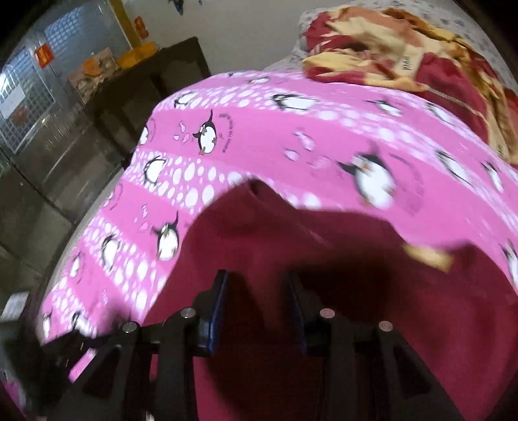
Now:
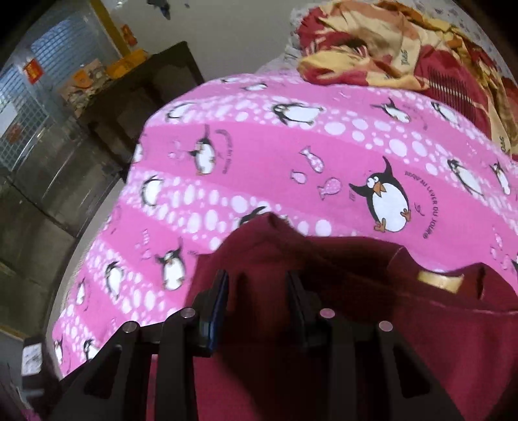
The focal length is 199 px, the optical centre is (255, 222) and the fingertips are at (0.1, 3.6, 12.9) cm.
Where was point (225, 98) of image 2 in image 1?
[231, 88]
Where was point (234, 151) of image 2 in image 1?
[234, 132]
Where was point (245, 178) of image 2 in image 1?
[242, 156]
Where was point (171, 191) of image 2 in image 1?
[173, 169]
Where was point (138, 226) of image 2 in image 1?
[138, 201]
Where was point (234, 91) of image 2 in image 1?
[239, 83]
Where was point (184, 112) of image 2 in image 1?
[190, 99]
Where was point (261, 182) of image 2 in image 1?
[257, 160]
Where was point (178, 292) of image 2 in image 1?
[171, 262]
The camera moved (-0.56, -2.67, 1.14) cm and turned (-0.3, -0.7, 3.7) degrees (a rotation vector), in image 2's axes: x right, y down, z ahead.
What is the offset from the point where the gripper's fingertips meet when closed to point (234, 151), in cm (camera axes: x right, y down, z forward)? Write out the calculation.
Same point in image 1: (234, 132)
Lens distortion: too large to triangulate
Depth by eye ≈ 19.1 cm
Right of the camera ≈ -2.1 cm
Down from the camera ≈ -7.2 cm
From the fingertips = (right, down, depth) - fingertips = (-2.1, -7.2, 19.1) - (0.1, 3.6, 12.9) = (-2.2, -10.8, 6.2) cm
Would closing now pinch that exact spot? no
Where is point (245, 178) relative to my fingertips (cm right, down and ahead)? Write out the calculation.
Same point in image 1: (242, 156)
Lens distortion: too large to triangulate
Depth by eye ≈ 18.8 cm
Right of the camera = (x - centre x) × depth / focal length = (245 - 255) × 18.8 / 199 = -0.9 cm
Down from the camera = (y - centre y) × depth / focal length = (178 - 222) × 18.8 / 199 = -4.2 cm
From the fingertips = (right, down, depth) - fingertips = (-0.9, -4.2, 18.8) - (0.1, 3.6, 12.9) = (-1.0, -7.8, 5.9) cm
Would closing now pinch that exact spot? no
